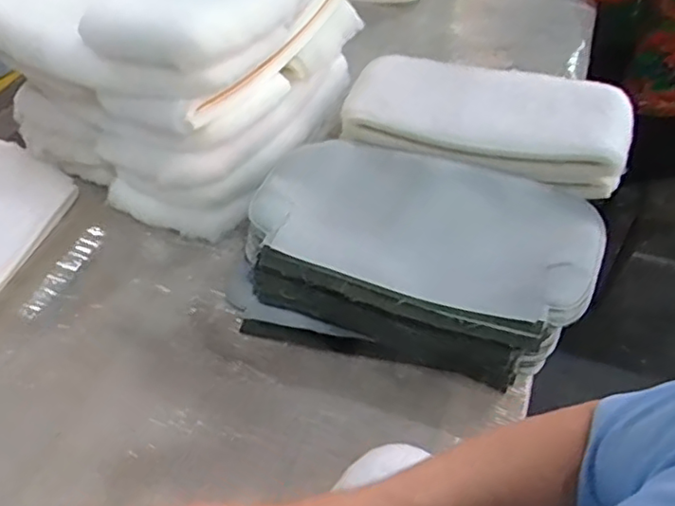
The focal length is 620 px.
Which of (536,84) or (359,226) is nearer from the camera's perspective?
(359,226)

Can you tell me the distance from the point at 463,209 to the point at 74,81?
596 millimetres

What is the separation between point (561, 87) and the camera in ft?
3.22

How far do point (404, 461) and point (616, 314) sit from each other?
4.040 ft

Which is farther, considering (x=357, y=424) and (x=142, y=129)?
(x=142, y=129)

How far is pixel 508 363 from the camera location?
79.8 centimetres

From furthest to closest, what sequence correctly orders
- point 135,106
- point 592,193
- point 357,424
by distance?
point 592,193, point 135,106, point 357,424

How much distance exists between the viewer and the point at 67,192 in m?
1.04

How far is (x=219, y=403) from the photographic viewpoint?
82.3cm

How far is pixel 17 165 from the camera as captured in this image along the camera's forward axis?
3.369ft

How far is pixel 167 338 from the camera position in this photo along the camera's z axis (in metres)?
0.90

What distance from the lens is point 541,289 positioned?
2.505 ft

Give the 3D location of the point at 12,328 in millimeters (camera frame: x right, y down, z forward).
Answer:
(-494, 115, 935)

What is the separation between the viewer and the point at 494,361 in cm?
80.2

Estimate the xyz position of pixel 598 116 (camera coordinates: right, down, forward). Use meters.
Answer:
(0.420, -0.220, 0.990)

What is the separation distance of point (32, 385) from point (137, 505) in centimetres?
26.0

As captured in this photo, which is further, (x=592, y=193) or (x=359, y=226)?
(x=592, y=193)

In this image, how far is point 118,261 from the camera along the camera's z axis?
1011 mm

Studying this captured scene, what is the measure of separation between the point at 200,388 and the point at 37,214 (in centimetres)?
42.2

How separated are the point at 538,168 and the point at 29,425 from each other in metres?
0.82

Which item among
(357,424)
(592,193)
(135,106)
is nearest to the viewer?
(357,424)

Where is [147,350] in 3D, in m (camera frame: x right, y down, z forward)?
(-0.276, 0.141, 0.893)

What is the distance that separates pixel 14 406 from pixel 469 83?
84.4 centimetres
